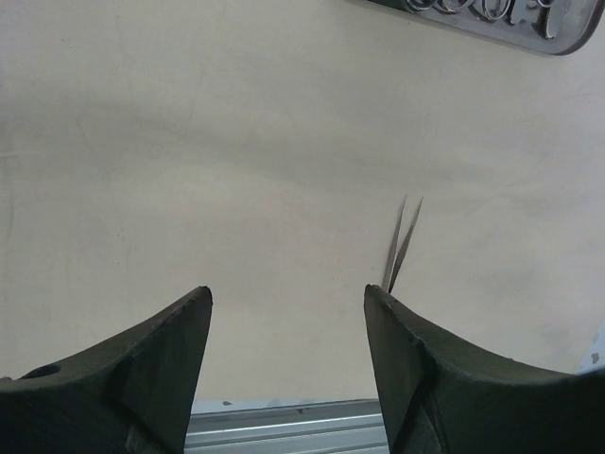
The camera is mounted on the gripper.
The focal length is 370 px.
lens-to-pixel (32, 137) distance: 22.8 cm
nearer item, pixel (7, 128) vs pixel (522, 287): Pixel (7, 128)
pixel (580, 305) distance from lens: 41.9 cm
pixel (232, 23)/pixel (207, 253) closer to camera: Pixel (232, 23)
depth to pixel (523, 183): 34.0 cm
